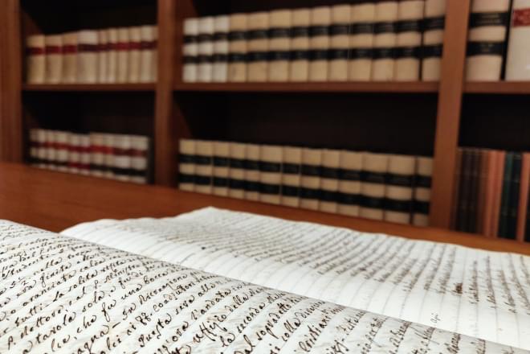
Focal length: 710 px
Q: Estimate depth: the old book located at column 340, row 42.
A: About 2.30 metres.
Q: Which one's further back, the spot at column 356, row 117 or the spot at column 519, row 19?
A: The spot at column 356, row 117.
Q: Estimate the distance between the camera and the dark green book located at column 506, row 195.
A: About 2.08 metres.
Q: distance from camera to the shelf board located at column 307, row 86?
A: About 2.33 metres.
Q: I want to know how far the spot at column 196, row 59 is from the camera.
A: About 2.57 metres.
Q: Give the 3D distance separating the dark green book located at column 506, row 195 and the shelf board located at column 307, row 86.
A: About 0.71 metres.
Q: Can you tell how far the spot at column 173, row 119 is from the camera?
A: About 2.62 metres.
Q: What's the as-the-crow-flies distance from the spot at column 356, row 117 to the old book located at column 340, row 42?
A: About 0.47 metres.
